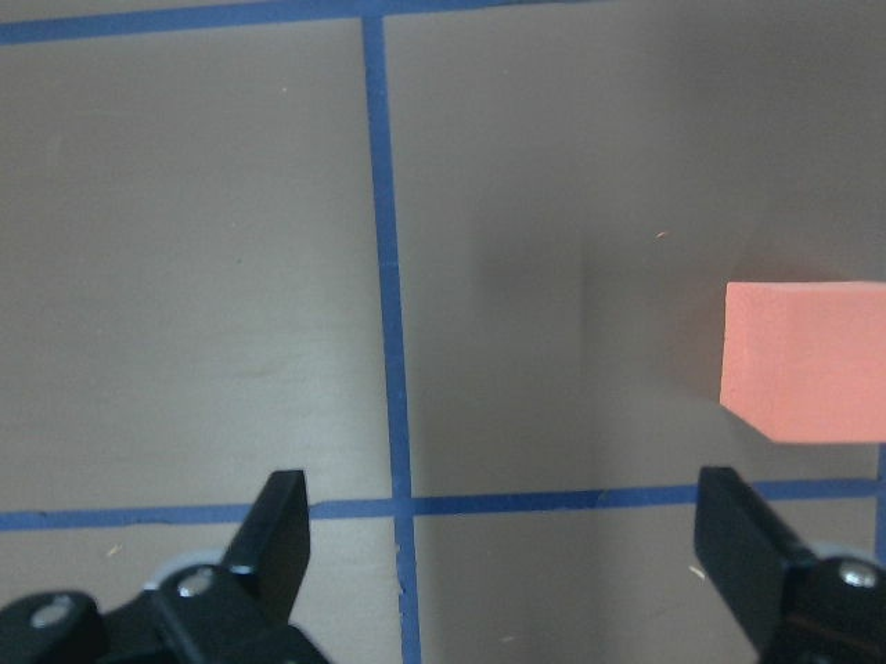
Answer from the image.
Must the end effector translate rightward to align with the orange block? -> yes
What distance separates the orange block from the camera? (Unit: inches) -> approximately 10.0 in
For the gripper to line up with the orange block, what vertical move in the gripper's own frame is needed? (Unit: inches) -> 0.4 in up
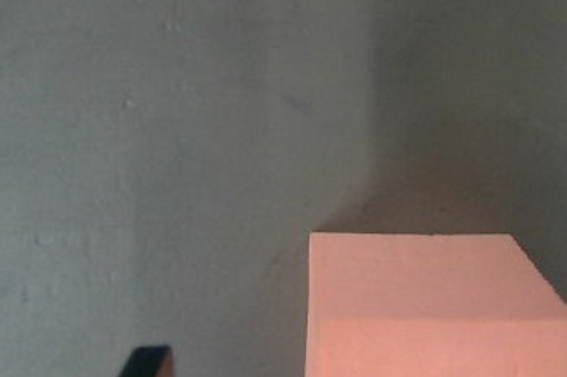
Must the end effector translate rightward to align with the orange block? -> yes
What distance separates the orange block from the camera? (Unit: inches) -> approximately 6.6 in
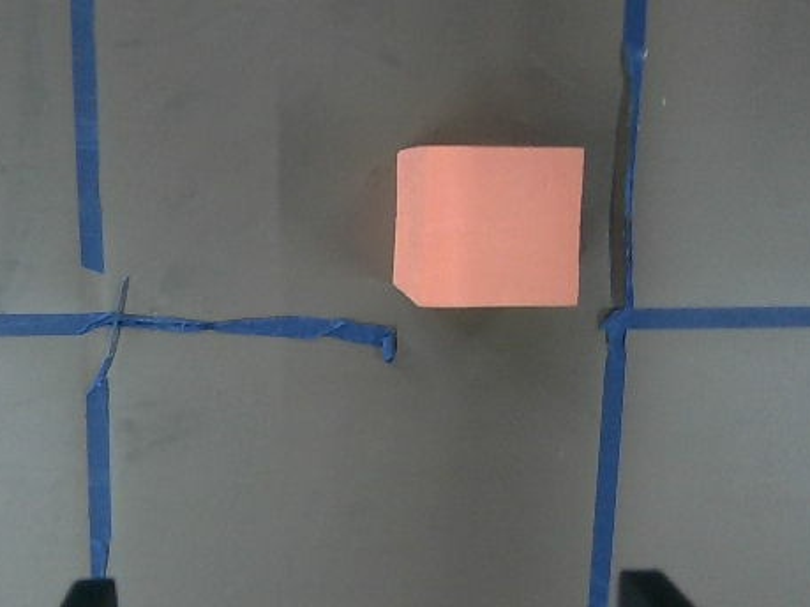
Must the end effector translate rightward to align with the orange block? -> yes
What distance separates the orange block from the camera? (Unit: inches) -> approximately 12.0 in
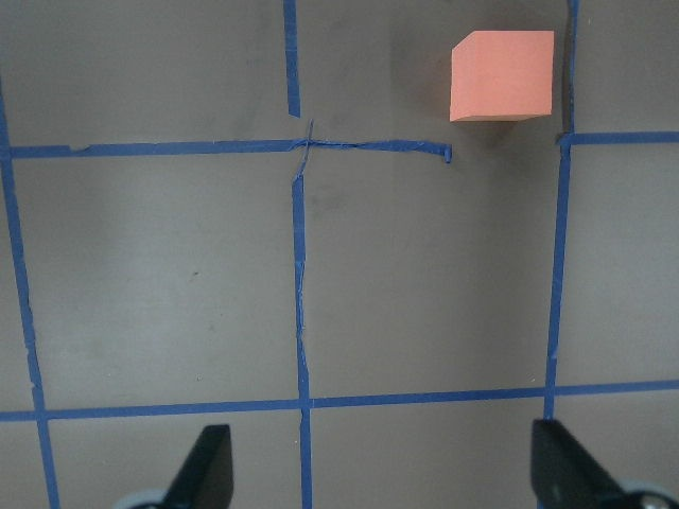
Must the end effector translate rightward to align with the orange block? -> yes
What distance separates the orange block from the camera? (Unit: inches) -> approximately 14.2 in
